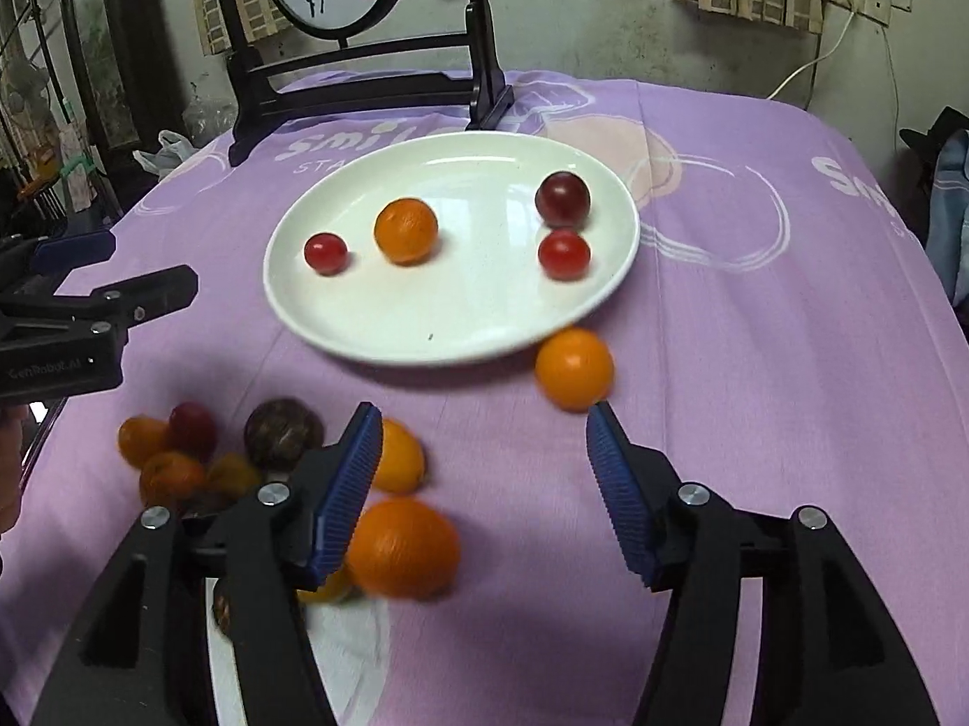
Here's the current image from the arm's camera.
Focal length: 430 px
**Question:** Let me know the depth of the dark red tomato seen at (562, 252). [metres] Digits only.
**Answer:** 0.251

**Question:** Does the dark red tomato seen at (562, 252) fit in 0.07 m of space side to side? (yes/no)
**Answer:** yes

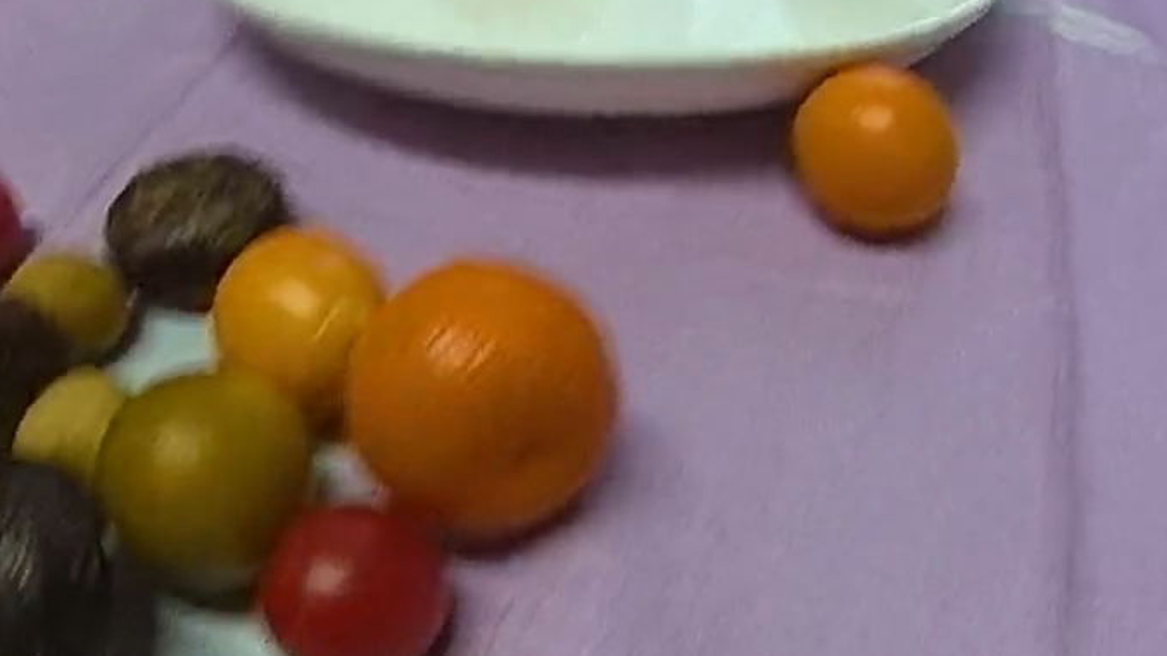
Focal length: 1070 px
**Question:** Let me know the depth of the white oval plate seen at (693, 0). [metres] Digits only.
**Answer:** 0.297

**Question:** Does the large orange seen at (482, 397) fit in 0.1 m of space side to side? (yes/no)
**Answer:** yes

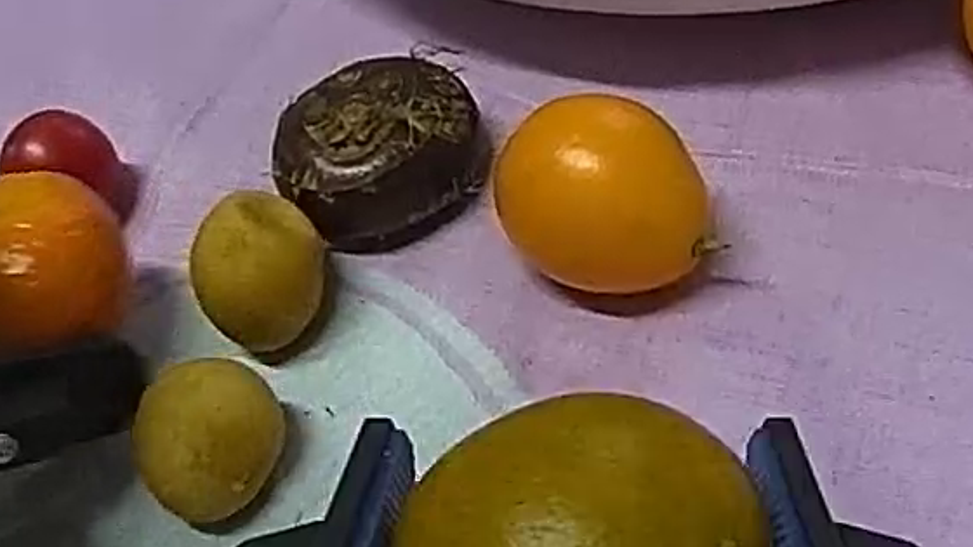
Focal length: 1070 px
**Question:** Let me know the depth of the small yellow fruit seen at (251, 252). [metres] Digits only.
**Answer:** 0.185

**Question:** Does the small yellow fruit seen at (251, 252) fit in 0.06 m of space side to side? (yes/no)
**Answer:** yes

